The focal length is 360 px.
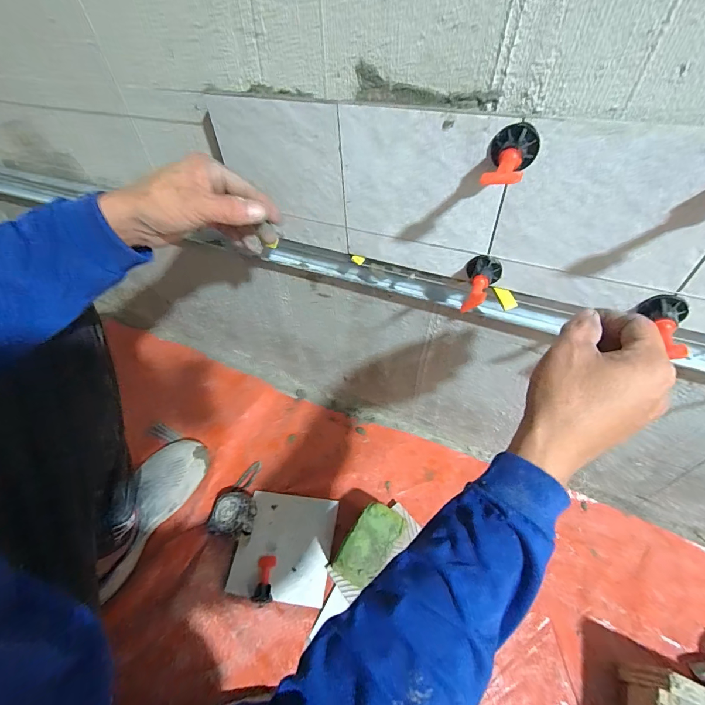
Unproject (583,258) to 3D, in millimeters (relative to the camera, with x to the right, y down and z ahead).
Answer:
(195, -79, 305)

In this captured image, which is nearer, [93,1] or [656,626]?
[93,1]

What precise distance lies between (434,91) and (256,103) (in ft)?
0.54

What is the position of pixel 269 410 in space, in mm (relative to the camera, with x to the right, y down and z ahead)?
(-168, 117, 728)

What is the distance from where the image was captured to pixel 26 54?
449mm

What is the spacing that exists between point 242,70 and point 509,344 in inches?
15.95

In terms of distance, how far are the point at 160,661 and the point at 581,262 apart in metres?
0.70

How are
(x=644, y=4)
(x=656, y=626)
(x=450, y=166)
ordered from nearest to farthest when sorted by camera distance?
(x=644, y=4) < (x=450, y=166) < (x=656, y=626)

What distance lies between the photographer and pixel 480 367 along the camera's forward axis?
49.3cm

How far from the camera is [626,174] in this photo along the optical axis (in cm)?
25.3

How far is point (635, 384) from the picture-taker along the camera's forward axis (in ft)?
0.71

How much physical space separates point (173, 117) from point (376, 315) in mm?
341

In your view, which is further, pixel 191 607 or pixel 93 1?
pixel 191 607

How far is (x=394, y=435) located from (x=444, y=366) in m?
0.22

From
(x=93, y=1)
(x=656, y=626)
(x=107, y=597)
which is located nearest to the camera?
(x=93, y=1)

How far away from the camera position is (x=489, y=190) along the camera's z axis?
0.30 meters

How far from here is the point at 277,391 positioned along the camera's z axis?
29.58 inches

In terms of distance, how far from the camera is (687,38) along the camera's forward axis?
21.4cm

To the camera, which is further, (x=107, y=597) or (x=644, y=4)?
(x=107, y=597)

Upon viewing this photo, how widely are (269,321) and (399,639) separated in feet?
1.72

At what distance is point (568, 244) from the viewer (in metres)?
0.30

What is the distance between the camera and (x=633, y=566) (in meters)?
0.52

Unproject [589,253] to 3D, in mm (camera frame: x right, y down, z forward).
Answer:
(196, -82, 299)
